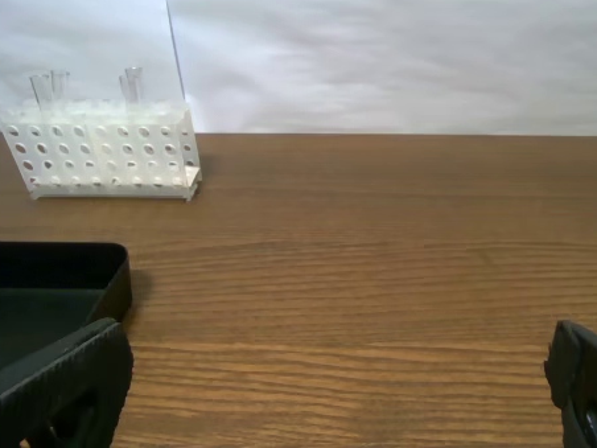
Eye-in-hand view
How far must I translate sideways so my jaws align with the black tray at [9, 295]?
About 267 mm left, I think.
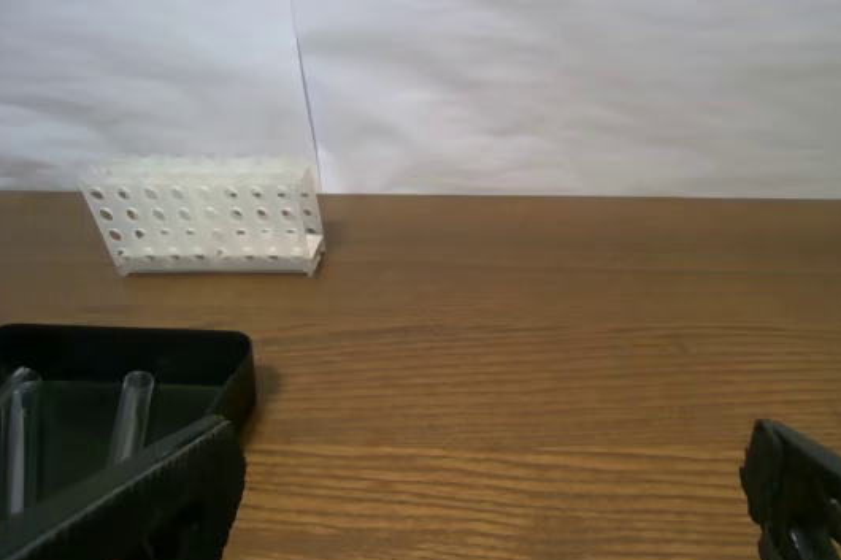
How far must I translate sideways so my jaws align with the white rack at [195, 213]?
About 263 mm left, I think.
